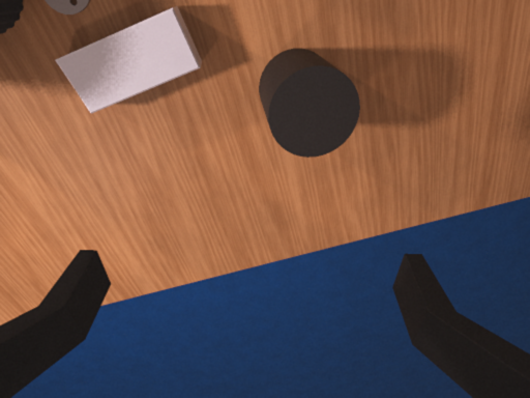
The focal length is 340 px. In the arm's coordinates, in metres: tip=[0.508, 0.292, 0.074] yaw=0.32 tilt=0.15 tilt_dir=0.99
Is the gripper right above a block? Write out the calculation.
Block: at (131, 60)
Spot straight below the gripper: (235, 112)
Gap right in the image ≈ -0.060 m
Gap up in the image ≈ 0.040 m
Image right, in the arm's axes = (cos(yaw), sin(yaw)) = (cos(0.32), sin(0.32)) = (0.949, 0.315)
Image up, in the arm's axes = (-sin(yaw), cos(yaw)) = (-0.315, 0.949)
Move = gap right × image right + gap up × image up = -0.060 × (0.949, 0.315) + 0.040 × (-0.315, 0.949) = (-0.070, 0.019) m
Target = tip + move = (0.508, 0.292) + (-0.070, 0.019) = (0.438, 0.311) m
Length of the move = √((-0.070)² + 0.019²) = 0.073 m
Lined up (within 0.02 m)? 0.073 ≥ 0.02, so no
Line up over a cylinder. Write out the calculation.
Cylinder: at (307, 103)
Spot straight below the gripper: (235, 112)
Gap right in the image ≈ 0.039 m
Gap up in the image ≈ 0.023 m
Image right, in the arm's axes = (cos(yaw), sin(yaw)) = (cos(0.32), sin(0.32)) = (0.949, 0.315)
Image up, in the arm's axes = (-sin(yaw), cos(yaw)) = (-0.315, 0.949)
Move = gap right × image right + gap up × image up = 0.039 × (0.949, 0.315) + 0.023 × (-0.315, 0.949) = (0.030, 0.034) m
Target = tip + move = (0.508, 0.292) + (0.030, 0.034) = (0.538, 0.326) m
Length of the move = √(0.030² + 0.034²) = 0.045 m
Lined up to begin with (within 0.02 m)? 0.045 ≥ 0.02, so no
